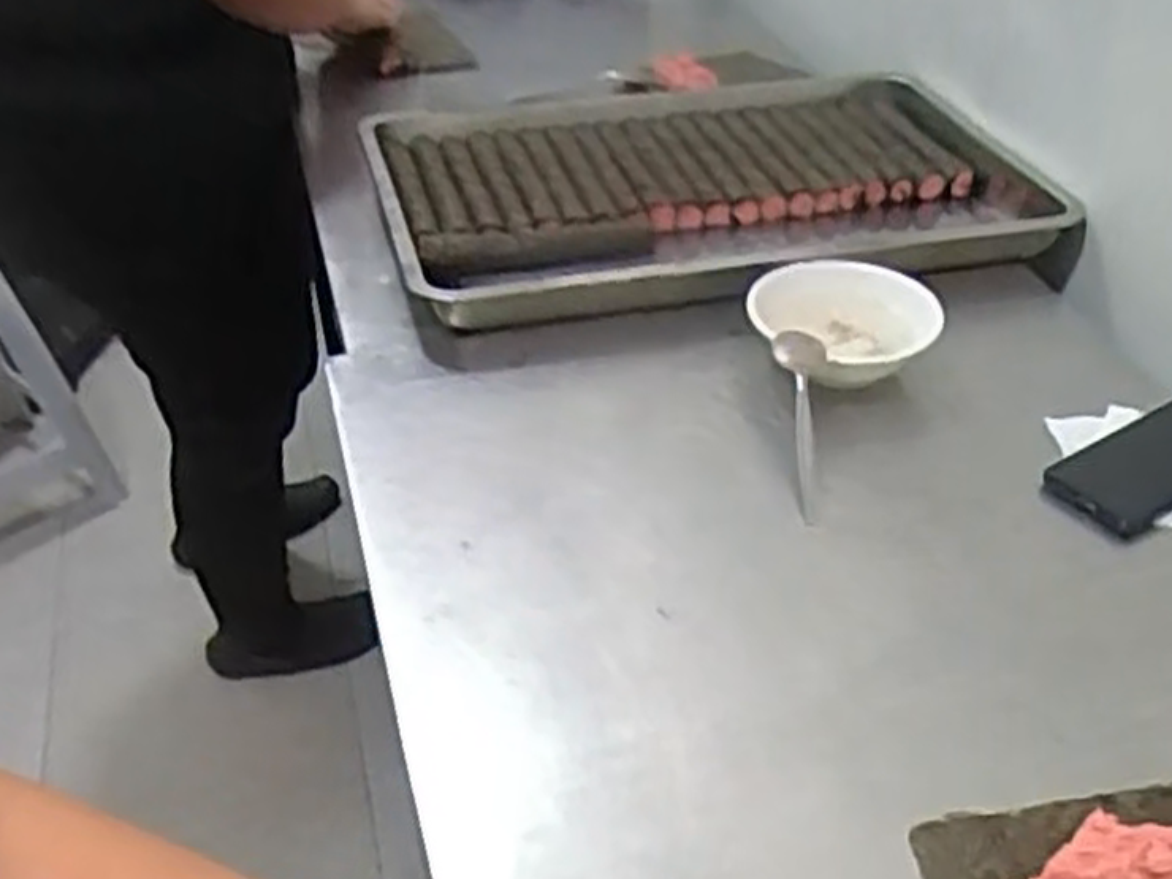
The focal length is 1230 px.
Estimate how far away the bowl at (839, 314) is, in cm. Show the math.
Edges: (748, 319), (945, 319)
Actual size ~ 15.0 cm
Size in pixels = 945 - 748 = 197 px
Depth = focal length * actual size / size in pixels = 1230 * 15.0 / 197 = 93.7 cm
